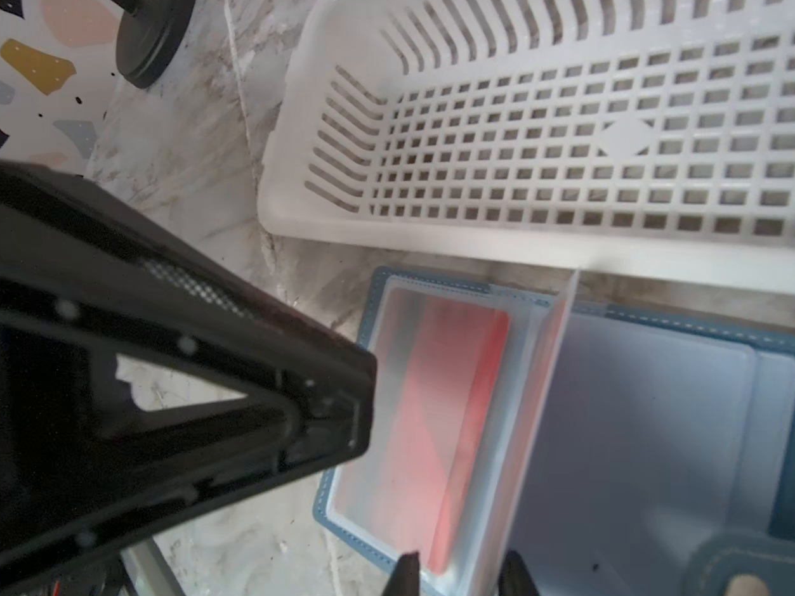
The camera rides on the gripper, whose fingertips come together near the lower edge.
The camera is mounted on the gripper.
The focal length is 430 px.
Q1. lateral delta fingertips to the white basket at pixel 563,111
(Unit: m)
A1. right: 0.041

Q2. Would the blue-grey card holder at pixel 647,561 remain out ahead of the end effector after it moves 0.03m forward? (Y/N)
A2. N

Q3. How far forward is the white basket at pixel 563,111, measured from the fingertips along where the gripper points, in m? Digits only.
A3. 0.113

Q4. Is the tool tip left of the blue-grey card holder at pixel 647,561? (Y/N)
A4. Y

